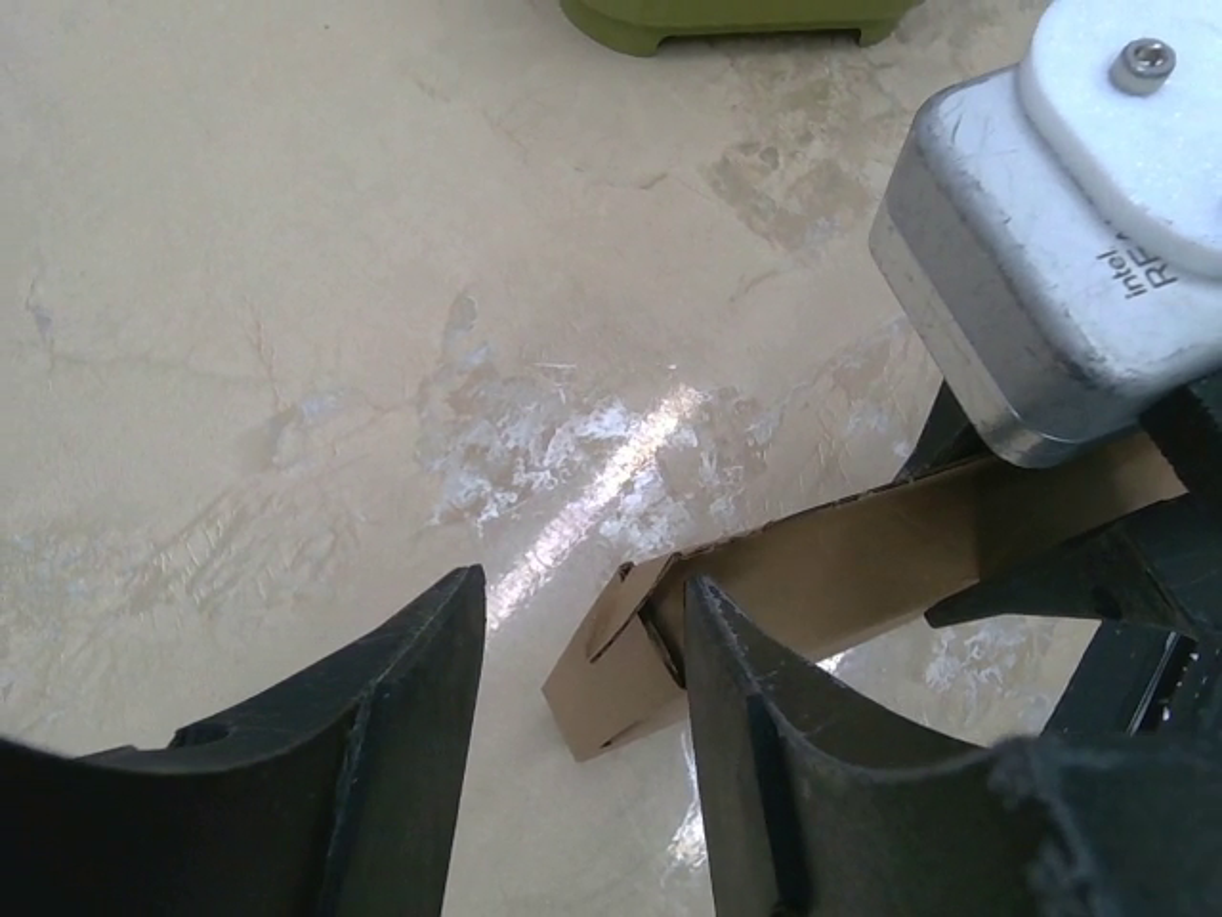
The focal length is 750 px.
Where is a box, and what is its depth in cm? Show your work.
Position in the image: (833, 574)
Opposite edges: (827, 507), (881, 632)
Apparent span = √((881 - 827)² + (632 - 507)²) = 136 px
True span ≈ 3.4 cm
Depth = focal length · true span / apparent span = 750 · 3.4 / 136 = 18.8 cm
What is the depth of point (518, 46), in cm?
42.0
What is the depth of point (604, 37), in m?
0.421
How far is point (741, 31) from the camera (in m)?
0.421
